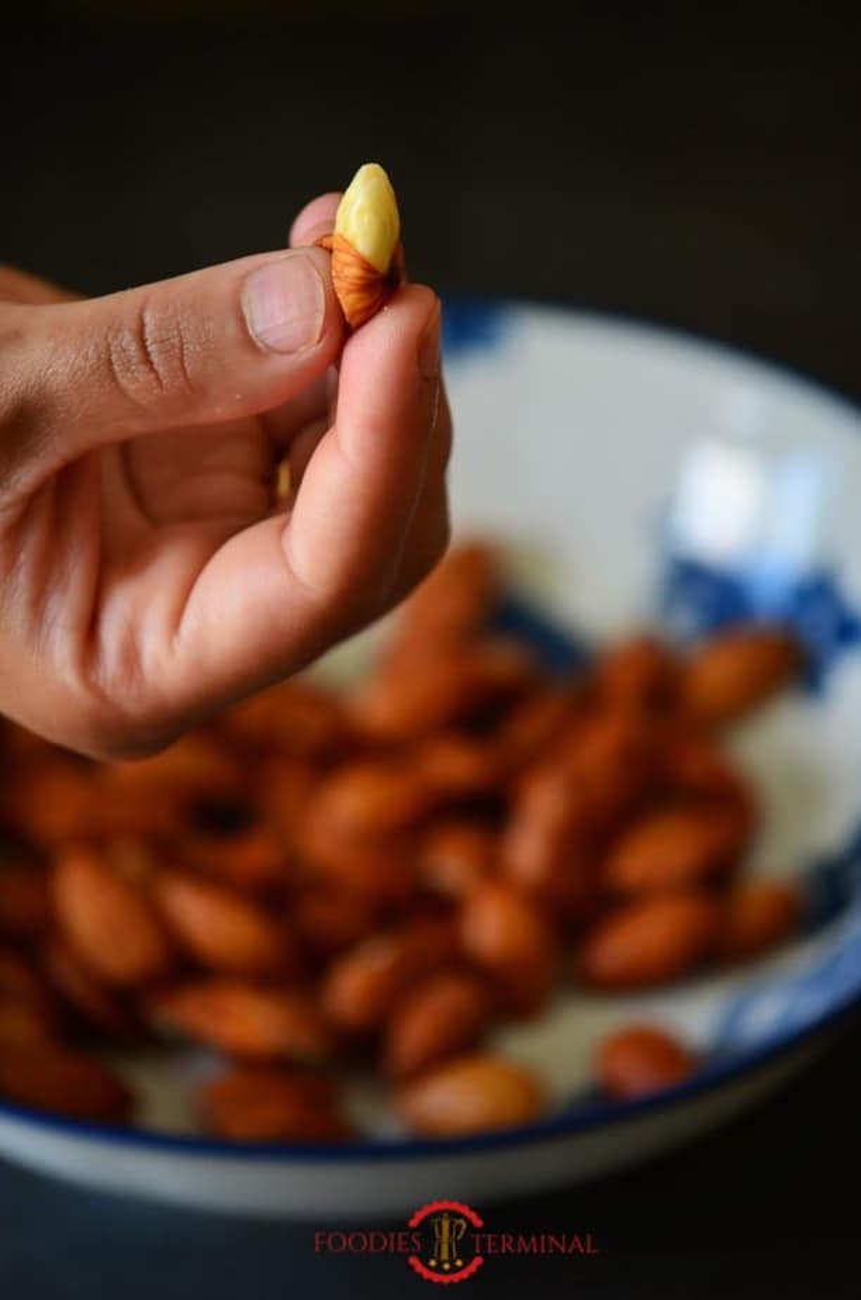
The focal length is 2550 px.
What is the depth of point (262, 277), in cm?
29.2
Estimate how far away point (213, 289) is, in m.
0.29
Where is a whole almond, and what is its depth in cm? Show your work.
Location: (244, 1019)
Opposite edges: (149, 1002), (329, 1036)
Size in the image = sqrt((329 - 149)^2 + (1036 - 1002)^2) = 183 px
Real size: about 2.8 cm
Distance = focal length * real size / size in the image = 2550 * 2.8 / 183 = 39.0 cm
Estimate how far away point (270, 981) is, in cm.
40.7
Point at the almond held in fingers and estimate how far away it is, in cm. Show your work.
Location: (366, 245)
Opposite edges: (358, 328), (372, 163)
Size in the image = sqrt((372 - 358)^2 + (328 - 163)^2) = 166 px
Real size: about 1.9 cm
Distance = focal length * real size / size in the image = 2550 * 1.9 / 166 = 29.2 cm
